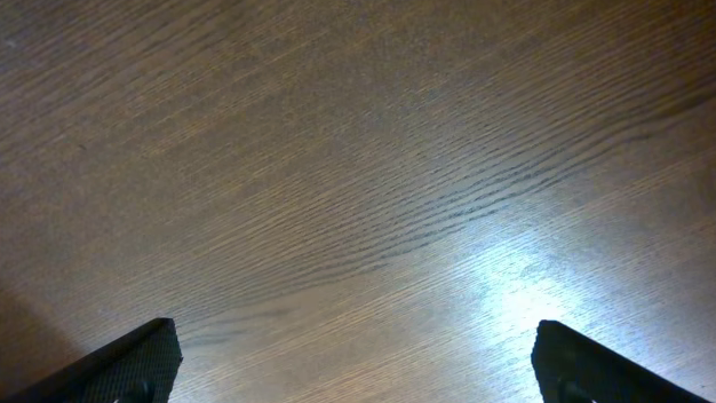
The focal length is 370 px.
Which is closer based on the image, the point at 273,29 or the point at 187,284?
the point at 273,29

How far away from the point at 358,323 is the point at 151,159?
17.7 cm

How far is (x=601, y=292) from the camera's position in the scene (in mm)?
272

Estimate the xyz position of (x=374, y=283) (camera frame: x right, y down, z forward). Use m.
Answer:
(0.011, 0.057, 0.260)

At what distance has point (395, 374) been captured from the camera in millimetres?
286

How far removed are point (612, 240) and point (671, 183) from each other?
5.2cm

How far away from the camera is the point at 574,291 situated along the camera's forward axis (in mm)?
271

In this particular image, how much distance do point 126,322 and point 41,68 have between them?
17.2cm

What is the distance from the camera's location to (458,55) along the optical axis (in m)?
0.216

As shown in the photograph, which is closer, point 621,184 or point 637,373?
point 637,373

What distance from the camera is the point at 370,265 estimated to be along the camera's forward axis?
255 millimetres

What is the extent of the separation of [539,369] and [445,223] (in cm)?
15.9

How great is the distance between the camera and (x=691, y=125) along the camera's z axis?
0.236m

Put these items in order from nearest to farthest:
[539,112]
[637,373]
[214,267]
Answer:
1. [637,373]
2. [539,112]
3. [214,267]

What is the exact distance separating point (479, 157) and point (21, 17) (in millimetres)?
273

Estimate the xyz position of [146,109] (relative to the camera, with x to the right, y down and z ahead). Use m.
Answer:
(-0.125, -0.055, 0.216)

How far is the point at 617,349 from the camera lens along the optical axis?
0.289 m

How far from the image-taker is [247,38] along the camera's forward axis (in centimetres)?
20.7

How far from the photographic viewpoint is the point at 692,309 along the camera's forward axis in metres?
0.281

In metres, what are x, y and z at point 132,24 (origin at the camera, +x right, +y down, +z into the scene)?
(-0.125, -0.098, 0.202)

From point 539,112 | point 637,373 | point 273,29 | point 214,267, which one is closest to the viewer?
point 637,373

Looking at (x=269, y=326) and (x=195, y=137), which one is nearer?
(x=195, y=137)
